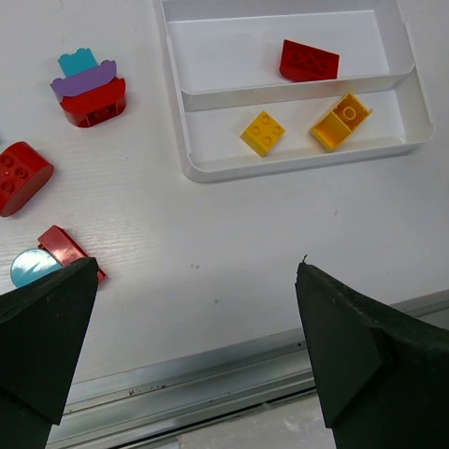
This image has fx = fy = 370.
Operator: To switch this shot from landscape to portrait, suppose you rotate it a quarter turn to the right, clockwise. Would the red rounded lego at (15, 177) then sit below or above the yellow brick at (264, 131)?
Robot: above
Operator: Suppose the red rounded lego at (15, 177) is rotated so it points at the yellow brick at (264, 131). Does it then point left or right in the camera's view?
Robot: right
